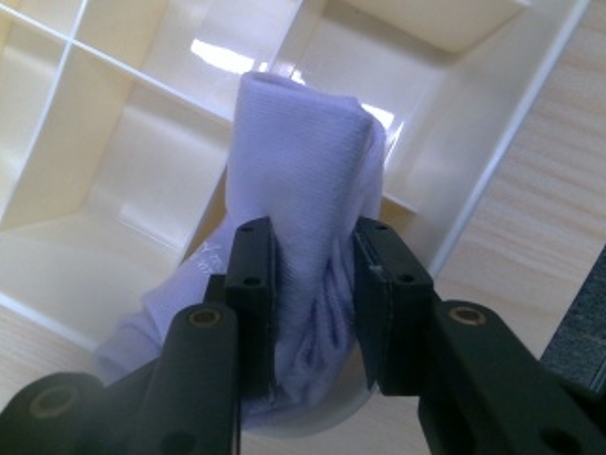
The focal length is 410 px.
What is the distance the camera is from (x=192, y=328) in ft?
0.217

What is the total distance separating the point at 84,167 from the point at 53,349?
8.6cm

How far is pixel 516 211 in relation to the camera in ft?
0.566

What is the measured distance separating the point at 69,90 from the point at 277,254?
0.091m

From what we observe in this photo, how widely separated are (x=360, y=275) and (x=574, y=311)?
0.954 meters

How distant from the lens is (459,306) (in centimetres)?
7.4

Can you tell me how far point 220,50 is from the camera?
16.4 cm

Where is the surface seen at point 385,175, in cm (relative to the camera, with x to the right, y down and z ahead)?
(3.3, -2.1, 17.0)

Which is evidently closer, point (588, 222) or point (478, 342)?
point (478, 342)

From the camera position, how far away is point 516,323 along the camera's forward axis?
0.589ft

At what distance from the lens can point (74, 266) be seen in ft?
0.435

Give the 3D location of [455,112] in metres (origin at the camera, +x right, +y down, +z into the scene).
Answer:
(0.049, -0.037, 0.136)

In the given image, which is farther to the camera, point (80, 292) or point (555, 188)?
point (555, 188)

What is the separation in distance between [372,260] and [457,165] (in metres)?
0.048

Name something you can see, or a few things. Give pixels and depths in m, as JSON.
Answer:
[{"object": "tray", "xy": [65, 217], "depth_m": 0.162}, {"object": "cloth", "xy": [303, 171], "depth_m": 0.092}]

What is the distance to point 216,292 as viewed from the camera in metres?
0.084

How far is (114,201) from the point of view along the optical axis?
0.172m

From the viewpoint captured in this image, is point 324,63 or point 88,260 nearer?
point 88,260
